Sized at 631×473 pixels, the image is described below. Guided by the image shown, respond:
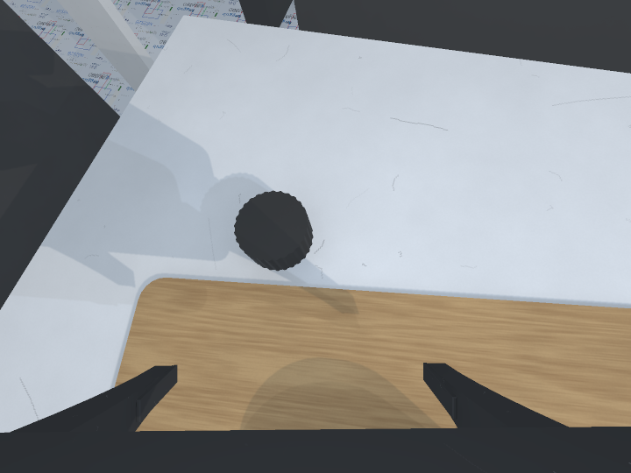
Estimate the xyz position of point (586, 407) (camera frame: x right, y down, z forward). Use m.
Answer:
(0.119, 0.075, 0.137)

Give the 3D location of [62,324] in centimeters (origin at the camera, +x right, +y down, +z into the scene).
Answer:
(-14.7, 5.1, 18.2)

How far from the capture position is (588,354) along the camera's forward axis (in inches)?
5.65

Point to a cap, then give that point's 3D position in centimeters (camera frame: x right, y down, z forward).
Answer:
[273, 230], at (-2.2, -0.3, 16.3)

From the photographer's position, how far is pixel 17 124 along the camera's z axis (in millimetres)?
378

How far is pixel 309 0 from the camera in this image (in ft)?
1.499

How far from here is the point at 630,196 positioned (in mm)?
168

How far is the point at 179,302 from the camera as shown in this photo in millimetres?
175

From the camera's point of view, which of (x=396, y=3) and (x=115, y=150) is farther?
(x=396, y=3)

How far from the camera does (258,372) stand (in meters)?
0.158

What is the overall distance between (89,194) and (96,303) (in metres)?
0.077

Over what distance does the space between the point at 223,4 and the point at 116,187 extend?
5.995 feet

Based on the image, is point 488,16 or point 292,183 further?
point 488,16

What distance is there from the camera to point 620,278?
15.5 cm

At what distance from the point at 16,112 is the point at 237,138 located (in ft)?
1.166

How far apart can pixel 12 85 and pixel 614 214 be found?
0.574 meters

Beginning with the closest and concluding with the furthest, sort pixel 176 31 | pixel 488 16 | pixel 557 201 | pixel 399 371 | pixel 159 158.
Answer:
pixel 399 371
pixel 557 201
pixel 159 158
pixel 176 31
pixel 488 16

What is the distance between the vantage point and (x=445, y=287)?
16.4cm
